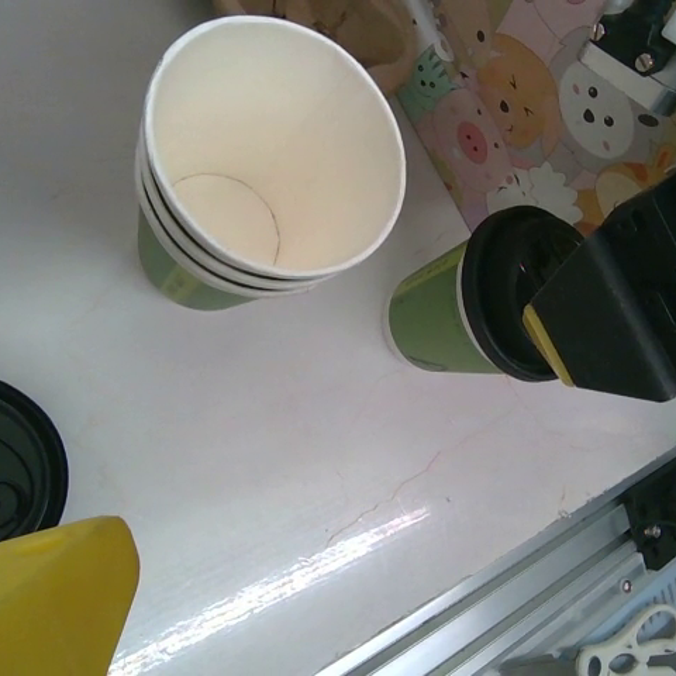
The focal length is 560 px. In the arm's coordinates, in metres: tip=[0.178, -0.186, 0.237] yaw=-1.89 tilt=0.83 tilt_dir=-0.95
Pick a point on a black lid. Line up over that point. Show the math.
Black lid: pixel (516, 249)
Where the gripper would land: (172, 478)
Offset right in the picture ≈ 0.123 m
Offset up in the picture ≈ 0.105 m
Picture right, in the arm's axes = (cos(yaw), sin(yaw)) = (cos(-1.89), sin(-1.89)) = (-0.314, -0.949)
Picture up, in the arm's axes = (-sin(yaw), cos(yaw)) = (0.949, -0.314)
Move = offset right × picture right + offset up × picture up = 0.123 × (-0.314, -0.949) + 0.105 × (0.949, -0.314) = (0.061, -0.150) m
New position = tip + move = (0.178, -0.186) + (0.061, -0.150) = (0.239, -0.336) m
Length of the move = √(0.061² + (-0.150)²) = 0.162 m
Lined up before moving (within 0.02 m)? 0.162 ≥ 0.02, so no
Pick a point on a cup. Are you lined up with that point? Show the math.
Cup: pixel (275, 148)
Where the gripper would land: (172, 478)
Offset right in the picture ≈ 0.019 m
Offset up in the picture ≈ 0.146 m
Picture right, in the arm's axes = (cos(yaw), sin(yaw)) = (cos(-1.89), sin(-1.89)) = (-0.314, -0.949)
Picture up, in the arm's axes = (-sin(yaw), cos(yaw)) = (0.949, -0.314)
Move = offset right × picture right + offset up × picture up = 0.019 × (-0.314, -0.949) + 0.146 × (0.949, -0.314) = (0.133, -0.064) m
New position = tip + move = (0.178, -0.186) + (0.133, -0.064) = (0.311, -0.250) m
Length of the move = √(0.133² + (-0.064)²) = 0.148 m
Lined up (within 0.02 m)? 0.148 ≥ 0.02, so no
